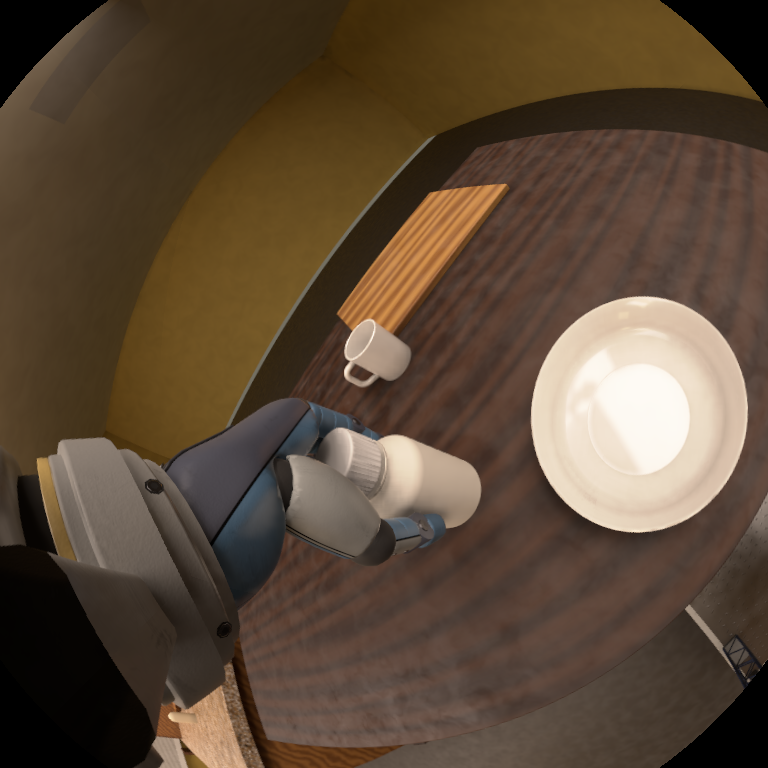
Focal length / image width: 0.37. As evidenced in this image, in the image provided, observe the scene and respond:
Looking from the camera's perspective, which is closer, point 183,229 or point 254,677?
point 254,677

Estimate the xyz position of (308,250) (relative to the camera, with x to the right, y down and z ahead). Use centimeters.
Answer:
(-151.8, -268.5, 516.4)

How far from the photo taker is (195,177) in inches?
130.03

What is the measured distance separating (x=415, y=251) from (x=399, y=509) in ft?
2.153

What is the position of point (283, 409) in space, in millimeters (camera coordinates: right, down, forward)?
(-37, 9, 100)

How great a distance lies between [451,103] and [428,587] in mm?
6128

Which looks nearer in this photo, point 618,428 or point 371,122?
point 618,428

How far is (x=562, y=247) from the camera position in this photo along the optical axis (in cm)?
34.8

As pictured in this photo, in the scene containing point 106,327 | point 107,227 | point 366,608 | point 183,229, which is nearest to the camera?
point 366,608

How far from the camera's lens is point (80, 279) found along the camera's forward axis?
1.726m

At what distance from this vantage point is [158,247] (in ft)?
12.399

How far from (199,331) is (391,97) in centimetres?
638.7

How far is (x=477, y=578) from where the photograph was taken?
26.2 centimetres

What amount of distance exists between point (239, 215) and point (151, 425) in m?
5.301

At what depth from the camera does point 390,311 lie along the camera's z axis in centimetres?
60.9

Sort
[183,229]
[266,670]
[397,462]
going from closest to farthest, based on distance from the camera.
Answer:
[397,462] → [266,670] → [183,229]

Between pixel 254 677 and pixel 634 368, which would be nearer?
pixel 634 368

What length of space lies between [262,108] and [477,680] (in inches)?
269.20

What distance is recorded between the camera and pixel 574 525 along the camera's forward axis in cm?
21.5

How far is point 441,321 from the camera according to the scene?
0.498 meters

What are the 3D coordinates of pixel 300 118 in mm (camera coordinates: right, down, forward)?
(-1622, -5158, 3650)

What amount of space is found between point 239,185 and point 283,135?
1314 mm

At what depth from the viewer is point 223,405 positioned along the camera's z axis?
19.617 feet
